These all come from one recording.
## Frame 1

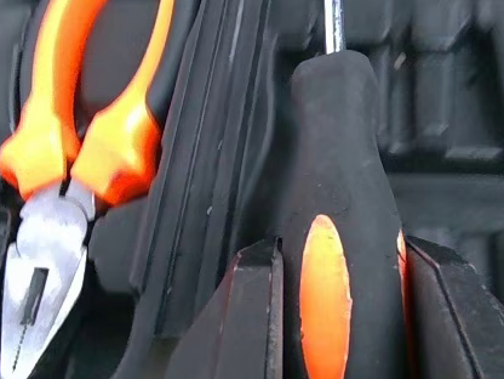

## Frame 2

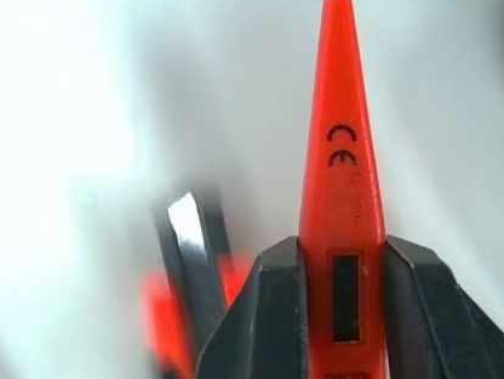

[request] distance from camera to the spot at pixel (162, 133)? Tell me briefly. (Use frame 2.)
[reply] The spot at pixel (162, 133) sits about 14.7 centimetres away.
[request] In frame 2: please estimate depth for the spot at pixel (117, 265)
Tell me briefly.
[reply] It's roughly 14.1 centimetres from the lens.
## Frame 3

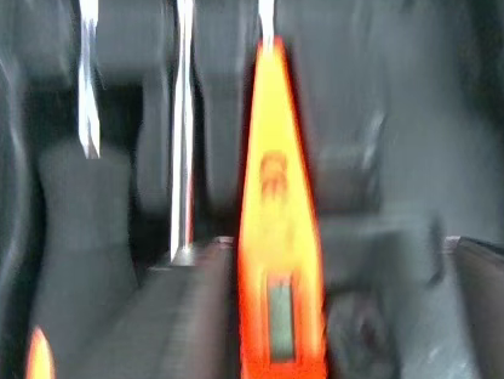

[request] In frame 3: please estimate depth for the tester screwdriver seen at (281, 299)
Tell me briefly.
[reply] 9.8 centimetres from the camera.
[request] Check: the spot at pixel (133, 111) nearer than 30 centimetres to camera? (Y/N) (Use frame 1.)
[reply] Y.
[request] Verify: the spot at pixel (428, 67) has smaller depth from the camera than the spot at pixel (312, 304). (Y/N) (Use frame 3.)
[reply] N.
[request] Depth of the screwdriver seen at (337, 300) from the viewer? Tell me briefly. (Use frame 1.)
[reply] The screwdriver seen at (337, 300) sits about 7.5 centimetres away.
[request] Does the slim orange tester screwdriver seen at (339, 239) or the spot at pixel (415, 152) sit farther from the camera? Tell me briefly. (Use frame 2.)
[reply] I think the spot at pixel (415, 152).
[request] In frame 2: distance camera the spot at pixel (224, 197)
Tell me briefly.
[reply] 14.1 centimetres or so.
